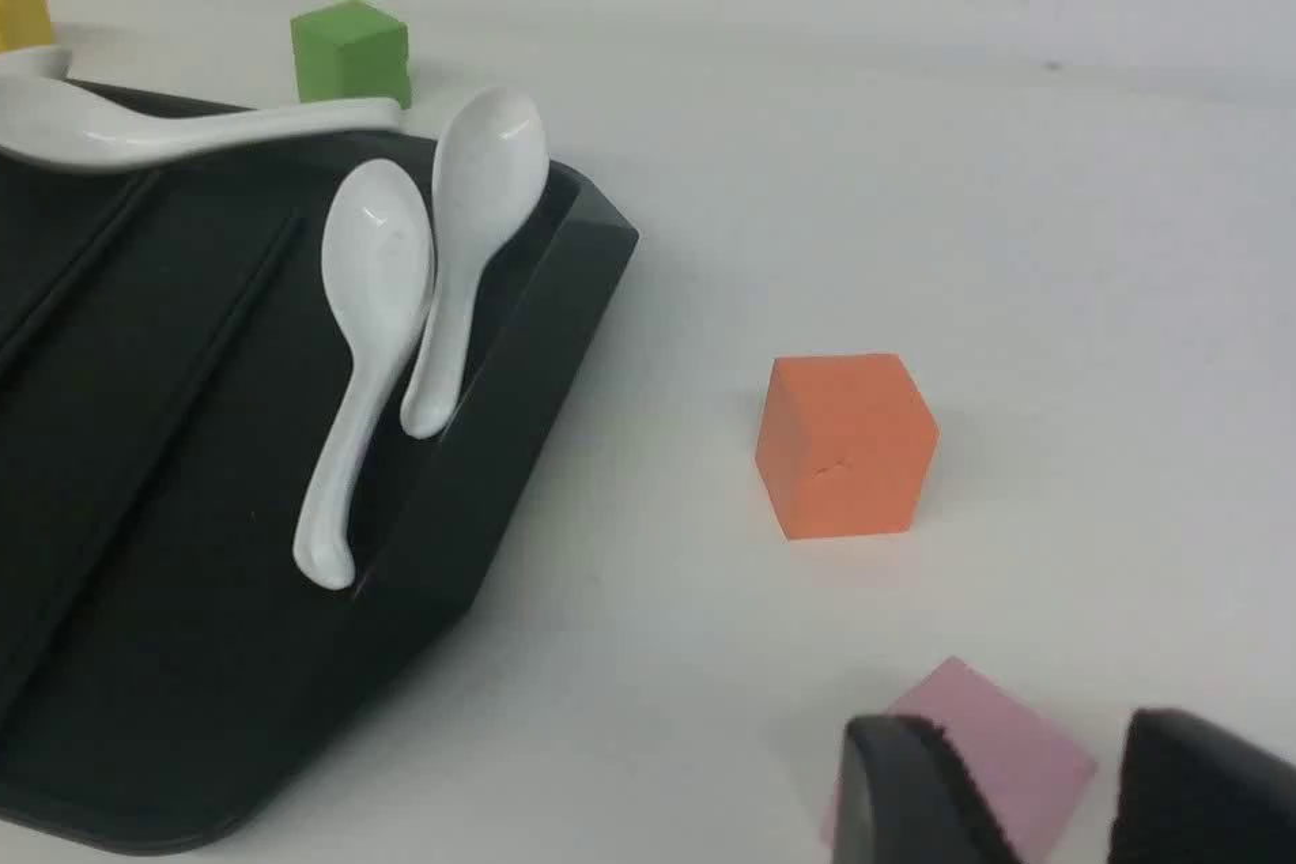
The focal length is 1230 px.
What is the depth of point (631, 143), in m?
0.49
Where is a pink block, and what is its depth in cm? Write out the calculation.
Location: (996, 761)
Edge pixels: (934, 669), (1071, 821)
Size in pixels = sqrt((1071 - 934)^2 + (821 - 669)^2) = 205 px
Physical size: about 3.6 cm
Depth = focal length * physical size / size in pixels = 1230 * 3.6 / 205 = 21.6 cm
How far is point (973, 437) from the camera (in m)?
0.35
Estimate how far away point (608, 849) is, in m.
0.25
